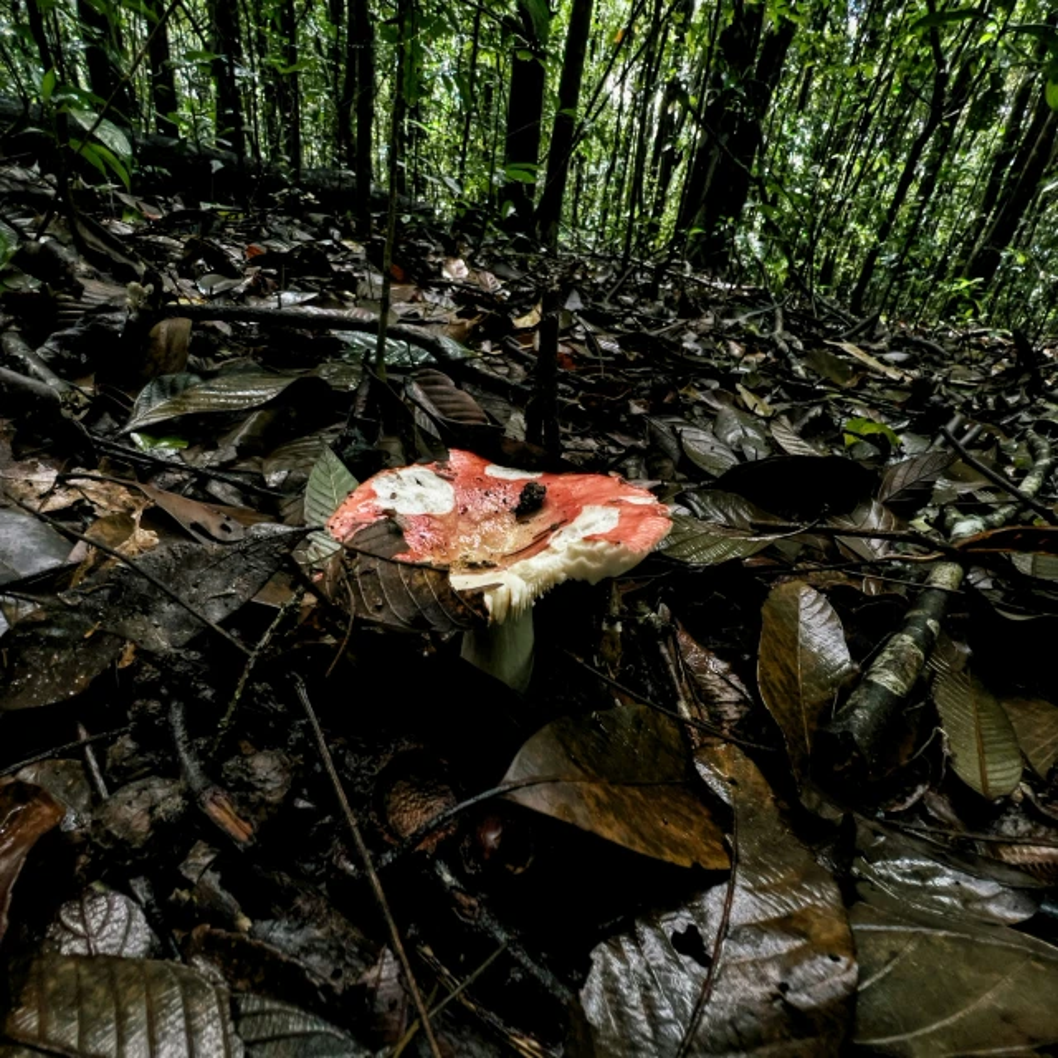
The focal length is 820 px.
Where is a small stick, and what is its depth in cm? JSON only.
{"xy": [252, 667], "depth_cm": 18.8}
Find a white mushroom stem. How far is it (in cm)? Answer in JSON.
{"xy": [503, 648], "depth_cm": 21.6}
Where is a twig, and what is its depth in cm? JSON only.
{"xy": [716, 948], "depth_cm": 15.9}
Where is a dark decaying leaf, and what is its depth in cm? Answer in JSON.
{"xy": [620, 784], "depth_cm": 18.0}
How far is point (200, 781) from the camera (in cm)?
17.6
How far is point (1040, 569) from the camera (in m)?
0.253
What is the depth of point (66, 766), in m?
0.182
